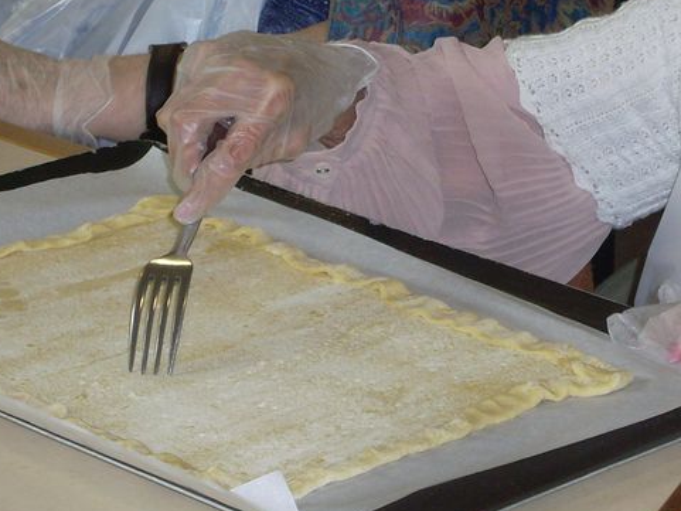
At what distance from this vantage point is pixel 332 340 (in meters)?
1.06

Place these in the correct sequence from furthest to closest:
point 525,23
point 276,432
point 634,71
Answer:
point 525,23, point 634,71, point 276,432

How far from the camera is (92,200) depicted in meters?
1.26

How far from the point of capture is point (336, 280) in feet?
3.75

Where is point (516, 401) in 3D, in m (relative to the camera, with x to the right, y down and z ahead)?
(0.10, 0.08, 0.98)

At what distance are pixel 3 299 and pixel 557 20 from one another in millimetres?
1014

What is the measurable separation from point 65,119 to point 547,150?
46cm

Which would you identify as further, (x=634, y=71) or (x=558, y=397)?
(x=634, y=71)

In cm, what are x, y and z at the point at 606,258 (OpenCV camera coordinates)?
(32, 0, 204)

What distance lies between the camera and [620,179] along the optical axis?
154 cm

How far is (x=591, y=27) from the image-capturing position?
152 centimetres

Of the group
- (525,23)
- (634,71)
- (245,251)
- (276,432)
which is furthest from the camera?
(525,23)

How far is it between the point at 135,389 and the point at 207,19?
983 mm

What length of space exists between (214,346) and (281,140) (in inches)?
14.4

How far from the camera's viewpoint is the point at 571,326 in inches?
42.8

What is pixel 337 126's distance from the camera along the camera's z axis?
1.50 metres

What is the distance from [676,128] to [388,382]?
0.59m

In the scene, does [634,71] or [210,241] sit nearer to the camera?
[210,241]

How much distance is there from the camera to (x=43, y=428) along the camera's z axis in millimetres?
945

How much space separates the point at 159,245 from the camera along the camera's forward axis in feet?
3.92

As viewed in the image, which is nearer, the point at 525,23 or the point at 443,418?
the point at 443,418

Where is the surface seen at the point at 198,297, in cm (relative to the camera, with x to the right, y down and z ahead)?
(-9, 3, 112)

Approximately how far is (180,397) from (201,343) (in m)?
0.08
